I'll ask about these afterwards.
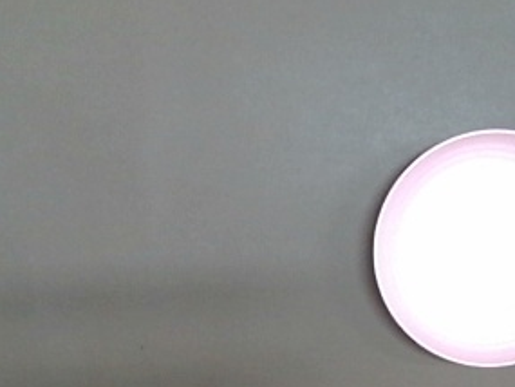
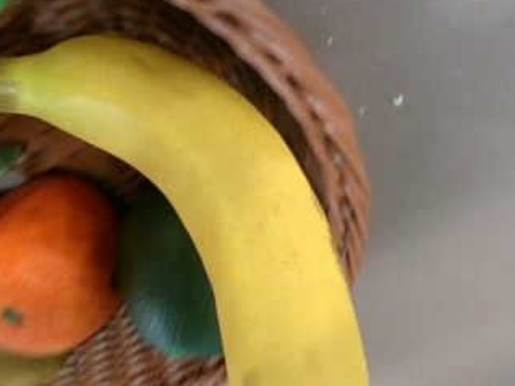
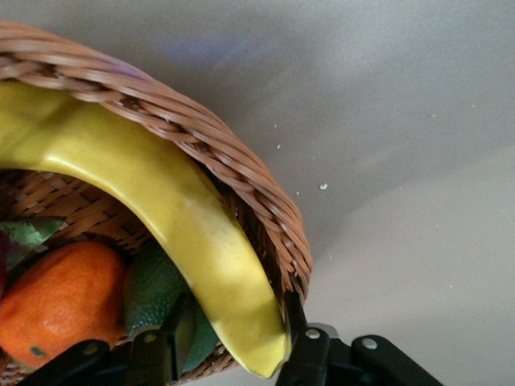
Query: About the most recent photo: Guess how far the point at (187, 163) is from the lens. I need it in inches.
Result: 5.0in
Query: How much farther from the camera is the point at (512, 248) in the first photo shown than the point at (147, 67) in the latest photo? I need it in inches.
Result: 16.6in
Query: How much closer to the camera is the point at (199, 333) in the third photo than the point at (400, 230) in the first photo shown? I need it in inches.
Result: 16.5in
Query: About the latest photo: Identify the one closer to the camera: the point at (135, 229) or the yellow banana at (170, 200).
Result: The yellow banana at (170, 200)
